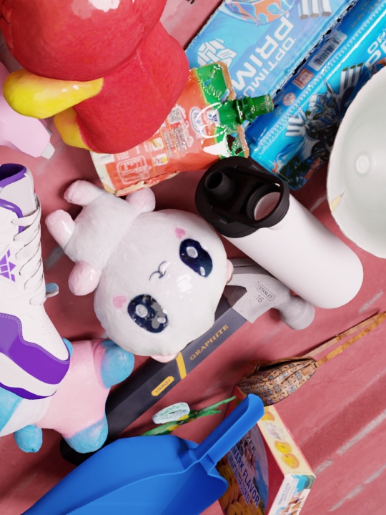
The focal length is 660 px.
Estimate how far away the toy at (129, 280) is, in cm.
59.5
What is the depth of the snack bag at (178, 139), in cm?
54.4
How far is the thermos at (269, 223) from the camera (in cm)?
58.9
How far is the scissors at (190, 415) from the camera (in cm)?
73.1
